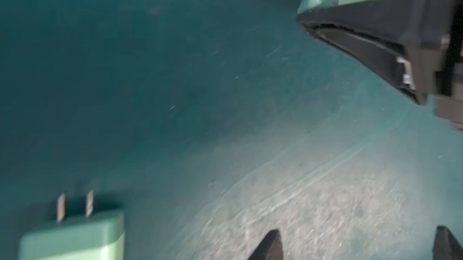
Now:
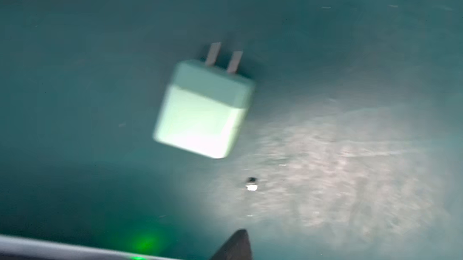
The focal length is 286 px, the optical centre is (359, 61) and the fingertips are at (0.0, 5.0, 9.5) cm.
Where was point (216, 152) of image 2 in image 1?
out of view
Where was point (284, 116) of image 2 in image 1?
[170, 223]
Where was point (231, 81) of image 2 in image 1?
[91, 224]
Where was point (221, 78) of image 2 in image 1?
[78, 227]
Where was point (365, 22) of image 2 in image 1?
[216, 102]
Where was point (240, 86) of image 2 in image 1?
[104, 223]
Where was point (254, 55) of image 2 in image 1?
[112, 185]
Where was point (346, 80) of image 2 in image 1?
[218, 159]
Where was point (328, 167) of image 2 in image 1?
[236, 244]
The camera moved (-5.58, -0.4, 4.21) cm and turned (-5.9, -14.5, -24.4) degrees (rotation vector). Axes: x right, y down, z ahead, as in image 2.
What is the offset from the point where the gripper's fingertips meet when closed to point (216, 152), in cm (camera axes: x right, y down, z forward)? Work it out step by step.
Same point in image 1: out of view, so can't triangulate
Estimated depth ≈ 17.2 cm
Right of the camera ≈ -8.6 cm
Down from the camera ≈ 5.1 cm
Offset = (right, down, depth) − fingertips = (-8.6, 5.1, 17.2) − (0.0, 5.0, 9.5) = (-8.6, 0.1, 7.7) cm
Is that point where the fingertips would close? no
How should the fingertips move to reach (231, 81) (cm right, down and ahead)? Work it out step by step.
Same point in image 1: (91, 224)
Lens distortion: small
Without the rotation = (91, 224) rotated by (5.9, 14.5, 24.4) degrees = (180, 78)
Parallax in x = 180 − 231 = -51 px
Pixels from centre = 180 − 359 = -179 px
Depth = (focal length × move right − pixels from centre × move ahead) ÷ parallax = (286 × (-5.58) − (-179) × 4.21) ÷ (-51) = (-1595.88 − (-753.59)) ÷ (-51) = -842.29 ÷ (-51) = 16.5 cm
Right of the camera ≈ -7.4 cm
Down from the camera ≈ 1.0 cm
Offset = (right, down, depth) − fingertips = (-7.4, 1.0, 16.5) − (0.0, 5.0, 9.5) = (-7.4, -4.0, 7.0) cm
Is that point where the fingertips would close? no
